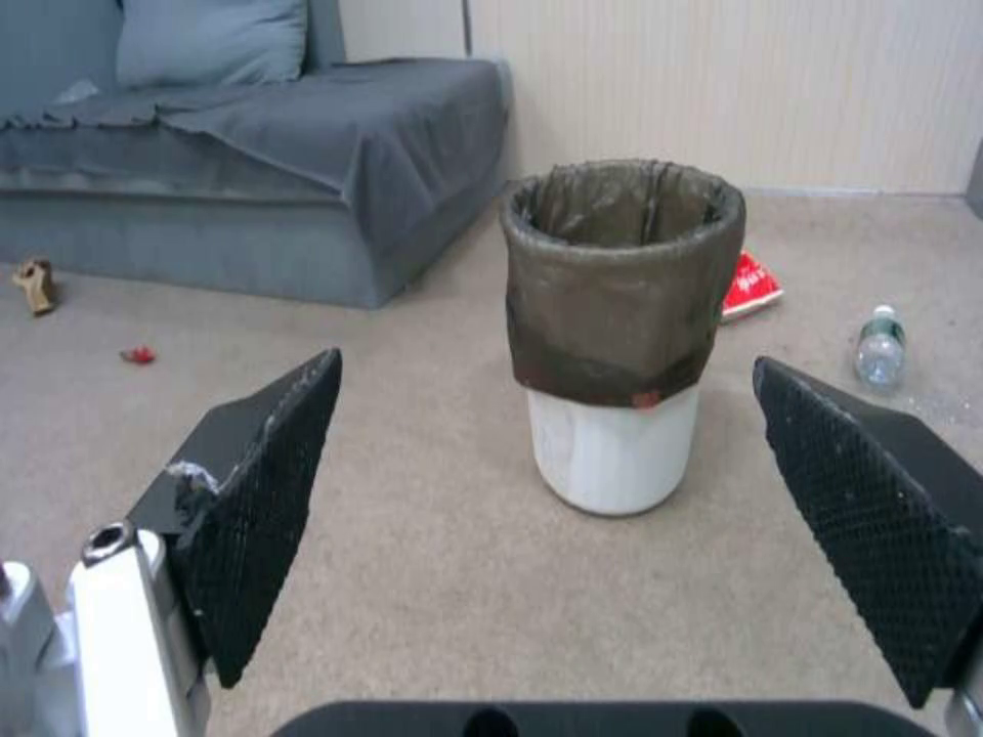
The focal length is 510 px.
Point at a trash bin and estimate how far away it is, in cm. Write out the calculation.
Position in the image: (605, 377)
Edge pixels: (509, 337), (714, 337)
Apparent span = 714 − 509 = 205 px
Actual span ≈ 20.9 cm
Distance = focal length × actual span / apparent span = 510 × 20.9 / 205 = 52.0 cm
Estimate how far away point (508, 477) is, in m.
0.646
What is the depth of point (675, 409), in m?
0.525
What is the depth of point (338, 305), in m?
1.065
